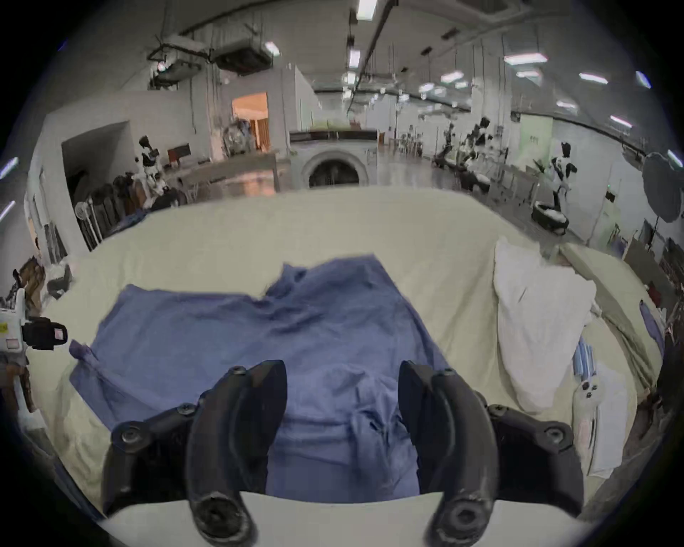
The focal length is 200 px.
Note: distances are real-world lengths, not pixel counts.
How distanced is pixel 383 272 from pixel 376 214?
294 millimetres

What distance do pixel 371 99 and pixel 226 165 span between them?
667.6cm

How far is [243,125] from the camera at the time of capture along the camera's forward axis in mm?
1006

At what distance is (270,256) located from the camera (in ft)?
1.34

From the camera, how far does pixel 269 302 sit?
281mm

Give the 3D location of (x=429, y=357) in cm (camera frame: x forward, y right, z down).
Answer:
(21.7, 10.6, 10.1)

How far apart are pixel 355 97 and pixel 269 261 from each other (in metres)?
7.39

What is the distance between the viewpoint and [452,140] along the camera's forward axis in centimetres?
477.4

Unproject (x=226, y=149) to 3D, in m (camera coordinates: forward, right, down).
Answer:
(1.078, -0.794, -0.856)

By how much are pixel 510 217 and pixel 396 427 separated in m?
3.50

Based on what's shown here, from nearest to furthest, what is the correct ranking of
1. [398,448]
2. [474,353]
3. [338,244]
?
1. [398,448]
2. [474,353]
3. [338,244]

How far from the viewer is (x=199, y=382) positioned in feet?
0.65

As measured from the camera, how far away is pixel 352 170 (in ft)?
4.17

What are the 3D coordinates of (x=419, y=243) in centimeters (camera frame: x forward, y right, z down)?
(43.9, 17.7, -7.0)

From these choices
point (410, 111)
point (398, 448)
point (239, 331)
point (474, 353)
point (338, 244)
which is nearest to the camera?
point (398, 448)

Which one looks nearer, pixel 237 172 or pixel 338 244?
pixel 338 244

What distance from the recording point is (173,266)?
0.39 metres

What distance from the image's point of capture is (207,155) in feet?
13.91

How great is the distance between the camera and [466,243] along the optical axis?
44.3cm

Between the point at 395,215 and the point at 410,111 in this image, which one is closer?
the point at 395,215

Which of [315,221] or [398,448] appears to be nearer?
[398,448]

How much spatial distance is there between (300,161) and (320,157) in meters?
0.14

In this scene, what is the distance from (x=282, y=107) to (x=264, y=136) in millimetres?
1078
